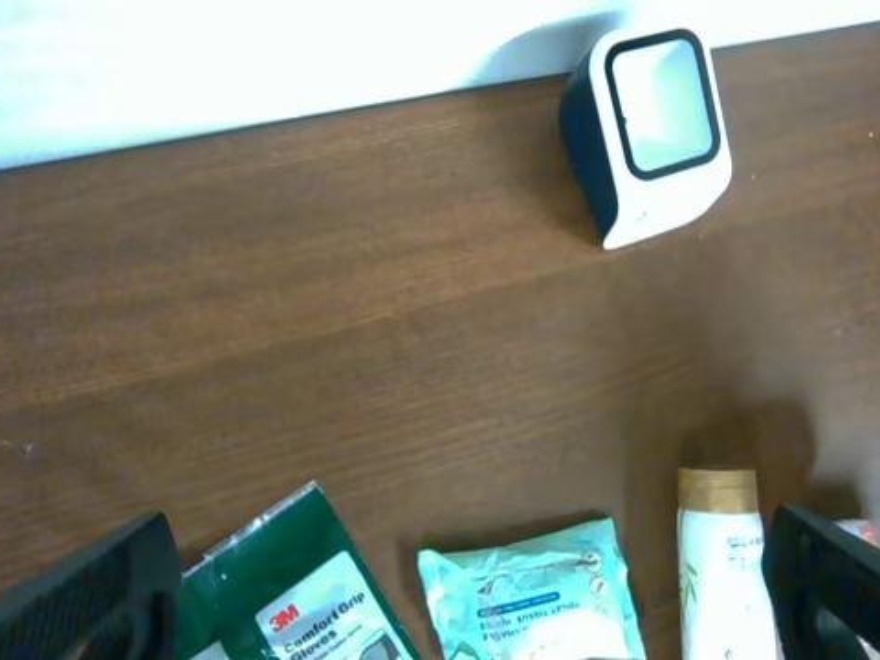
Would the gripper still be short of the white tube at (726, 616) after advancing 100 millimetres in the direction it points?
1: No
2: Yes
2: Yes
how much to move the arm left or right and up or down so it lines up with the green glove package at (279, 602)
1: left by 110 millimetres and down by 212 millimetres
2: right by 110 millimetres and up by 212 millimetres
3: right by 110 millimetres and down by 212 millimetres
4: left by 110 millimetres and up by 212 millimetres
1: left by 110 millimetres and down by 212 millimetres
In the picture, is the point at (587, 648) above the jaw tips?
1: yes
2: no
2: no
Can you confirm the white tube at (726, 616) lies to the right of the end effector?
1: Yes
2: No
1: Yes
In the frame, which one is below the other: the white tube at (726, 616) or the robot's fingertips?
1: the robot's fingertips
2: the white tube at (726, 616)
2: the white tube at (726, 616)
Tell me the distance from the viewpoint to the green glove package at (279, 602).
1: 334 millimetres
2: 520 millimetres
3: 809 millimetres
1: 334 millimetres
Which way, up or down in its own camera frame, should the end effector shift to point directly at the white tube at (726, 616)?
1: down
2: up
1: down
